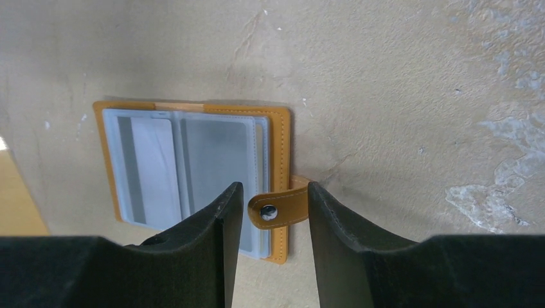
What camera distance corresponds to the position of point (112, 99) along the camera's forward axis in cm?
21.5

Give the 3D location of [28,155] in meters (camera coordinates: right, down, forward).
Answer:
(-0.253, -0.003, 0.280)

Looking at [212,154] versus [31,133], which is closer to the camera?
[212,154]

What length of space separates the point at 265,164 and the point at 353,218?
8.3cm

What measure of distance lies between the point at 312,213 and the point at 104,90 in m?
0.19

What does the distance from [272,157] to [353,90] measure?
0.197ft

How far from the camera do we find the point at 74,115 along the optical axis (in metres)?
0.24

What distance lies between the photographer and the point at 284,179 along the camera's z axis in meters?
0.17

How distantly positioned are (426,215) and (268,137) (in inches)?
3.78

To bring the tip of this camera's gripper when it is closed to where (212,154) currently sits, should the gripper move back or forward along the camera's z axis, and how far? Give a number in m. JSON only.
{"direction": "forward", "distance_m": 0.027}

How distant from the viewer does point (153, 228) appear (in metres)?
0.22

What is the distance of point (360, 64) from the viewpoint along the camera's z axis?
142 millimetres

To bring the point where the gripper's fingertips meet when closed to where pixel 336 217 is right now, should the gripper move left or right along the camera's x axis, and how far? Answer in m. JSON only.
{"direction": "right", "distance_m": 0.021}

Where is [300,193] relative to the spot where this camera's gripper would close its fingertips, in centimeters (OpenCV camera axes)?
(1.4, 0.4, 0.5)

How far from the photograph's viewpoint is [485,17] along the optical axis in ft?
0.39

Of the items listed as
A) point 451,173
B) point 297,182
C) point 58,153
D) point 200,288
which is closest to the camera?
point 200,288

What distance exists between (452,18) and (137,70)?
193mm

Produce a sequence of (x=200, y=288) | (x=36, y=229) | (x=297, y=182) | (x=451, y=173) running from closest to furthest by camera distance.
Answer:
(x=200, y=288)
(x=451, y=173)
(x=297, y=182)
(x=36, y=229)

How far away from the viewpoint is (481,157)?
132 millimetres

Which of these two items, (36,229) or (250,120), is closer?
(250,120)

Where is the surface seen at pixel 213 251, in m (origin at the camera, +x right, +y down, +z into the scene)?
(-0.018, 0.026, 0.077)

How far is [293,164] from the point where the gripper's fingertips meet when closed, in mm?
27

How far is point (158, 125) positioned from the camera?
19.1 cm

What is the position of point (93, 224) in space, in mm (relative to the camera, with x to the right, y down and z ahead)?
(-180, 64, 269)

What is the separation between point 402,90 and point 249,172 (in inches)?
3.73

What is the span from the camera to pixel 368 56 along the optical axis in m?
0.14

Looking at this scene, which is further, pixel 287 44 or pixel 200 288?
pixel 287 44
